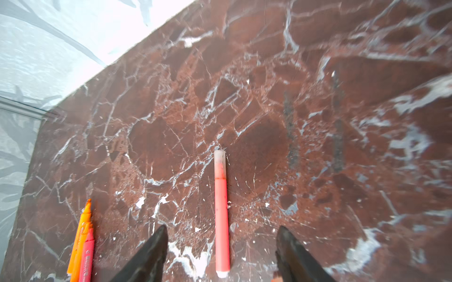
Question: What's the left-right and up-down distance between where the gripper is pointing and the pink pen at [88, 246]? Measure in millimetres. Answer in a sentence.
Answer: Before approaching the pink pen at [88, 246], the arm must first move 231 millimeters left and 194 millimeters down.

Question: How far does the pink pen at [88, 246] lie from the point of view of this shot? Measure in millimetres. Tell me briefly.
Answer: The pink pen at [88, 246] sits 282 millimeters from the camera.

